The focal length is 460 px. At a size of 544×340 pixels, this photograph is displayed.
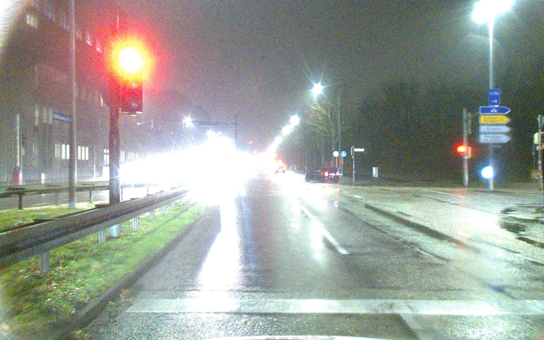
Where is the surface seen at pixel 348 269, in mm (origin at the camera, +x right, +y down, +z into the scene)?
(1115, 1506, 7041)

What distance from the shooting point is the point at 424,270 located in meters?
6.95

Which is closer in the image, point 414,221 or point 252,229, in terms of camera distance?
point 252,229

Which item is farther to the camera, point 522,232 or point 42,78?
point 42,78

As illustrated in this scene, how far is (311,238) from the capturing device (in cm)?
1007

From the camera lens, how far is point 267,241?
955cm

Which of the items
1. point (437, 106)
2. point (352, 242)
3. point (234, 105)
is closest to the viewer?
point (352, 242)

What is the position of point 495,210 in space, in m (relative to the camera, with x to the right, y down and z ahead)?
(7.58, 1.44, 15.88)

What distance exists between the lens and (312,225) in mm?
12025

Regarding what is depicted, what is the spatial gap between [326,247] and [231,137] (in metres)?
33.8

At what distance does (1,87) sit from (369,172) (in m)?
43.4

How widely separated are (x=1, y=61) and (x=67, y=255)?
43051 millimetres

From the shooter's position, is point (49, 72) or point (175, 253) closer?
point (175, 253)

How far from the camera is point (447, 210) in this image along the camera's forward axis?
15.8 meters

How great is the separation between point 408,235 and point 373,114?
66.5 meters

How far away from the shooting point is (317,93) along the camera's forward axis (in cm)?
5800

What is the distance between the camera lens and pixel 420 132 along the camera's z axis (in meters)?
62.6

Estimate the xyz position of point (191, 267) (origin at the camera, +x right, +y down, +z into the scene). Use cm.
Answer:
(-130, 148, 706)

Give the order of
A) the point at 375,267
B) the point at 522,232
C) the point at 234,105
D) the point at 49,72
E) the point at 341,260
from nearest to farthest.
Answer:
the point at 375,267 < the point at 341,260 < the point at 522,232 < the point at 234,105 < the point at 49,72

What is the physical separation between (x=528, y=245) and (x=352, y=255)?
12.4ft

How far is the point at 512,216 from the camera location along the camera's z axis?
577 inches

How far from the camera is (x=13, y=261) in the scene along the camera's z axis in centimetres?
397

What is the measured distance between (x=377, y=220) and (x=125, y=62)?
26.9 ft
